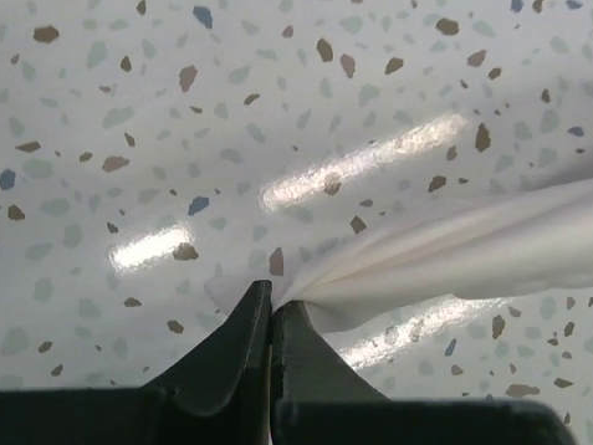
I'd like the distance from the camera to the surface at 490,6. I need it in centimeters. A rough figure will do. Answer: 42 centimeters
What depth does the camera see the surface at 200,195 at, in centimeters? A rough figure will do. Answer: 39 centimeters
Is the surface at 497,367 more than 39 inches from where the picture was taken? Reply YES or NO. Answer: NO
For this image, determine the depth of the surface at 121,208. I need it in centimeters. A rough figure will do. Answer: 38 centimeters
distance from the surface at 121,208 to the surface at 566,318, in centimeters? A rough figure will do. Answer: 39 centimeters
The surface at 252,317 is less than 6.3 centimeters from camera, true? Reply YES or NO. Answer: NO
